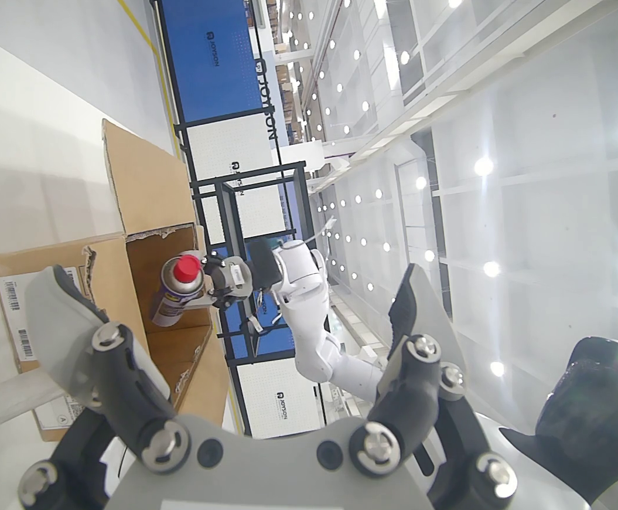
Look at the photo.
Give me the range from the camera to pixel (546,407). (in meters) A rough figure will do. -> 0.54 m
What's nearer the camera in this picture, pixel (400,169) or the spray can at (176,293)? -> the spray can at (176,293)
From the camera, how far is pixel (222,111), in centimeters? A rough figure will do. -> 313 cm
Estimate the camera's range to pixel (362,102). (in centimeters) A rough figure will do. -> 599 cm
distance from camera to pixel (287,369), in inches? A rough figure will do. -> 137 in
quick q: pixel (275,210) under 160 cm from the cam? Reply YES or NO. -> NO
